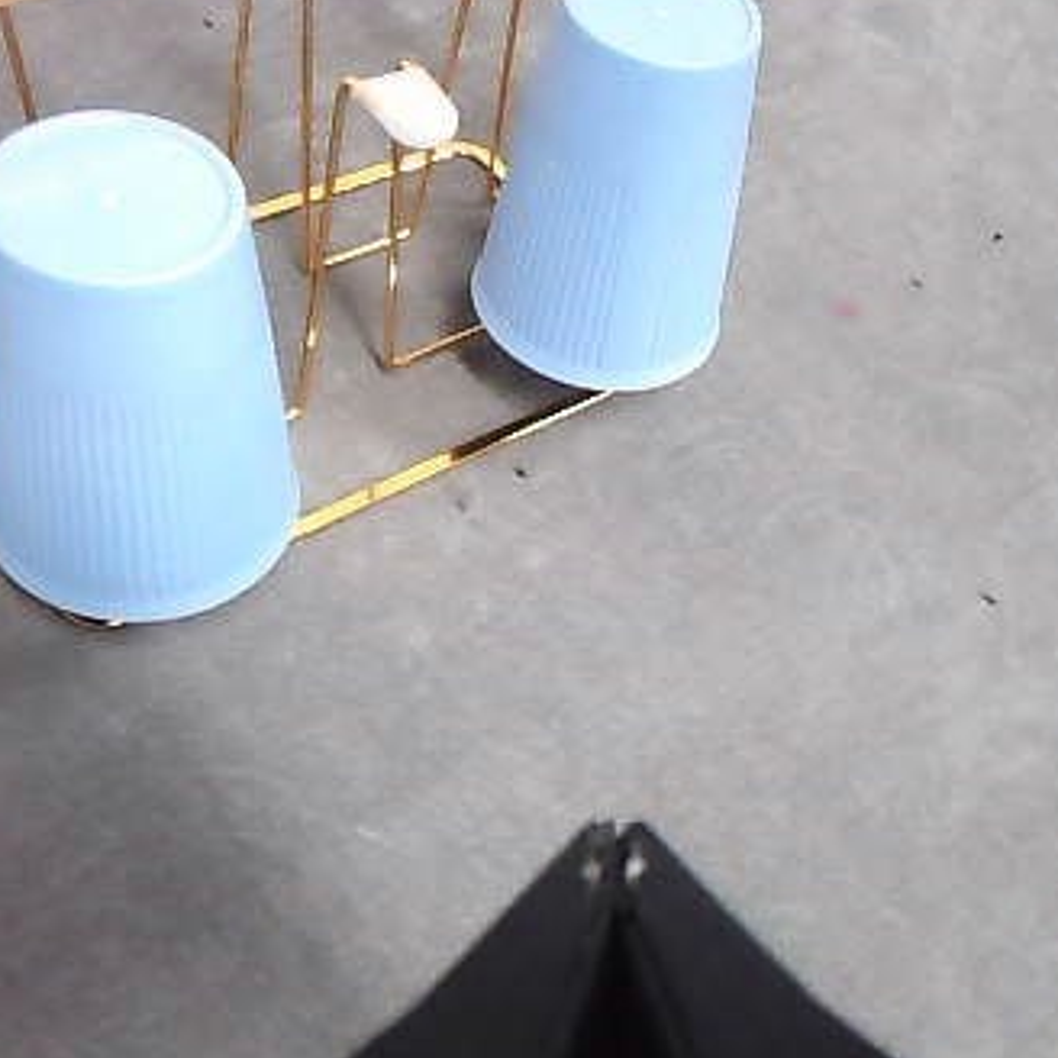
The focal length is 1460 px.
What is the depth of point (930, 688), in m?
0.48
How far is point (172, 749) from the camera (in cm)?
41.2
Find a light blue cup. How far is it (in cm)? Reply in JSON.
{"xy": [127, 382], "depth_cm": 32.7}
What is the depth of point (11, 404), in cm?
34.1
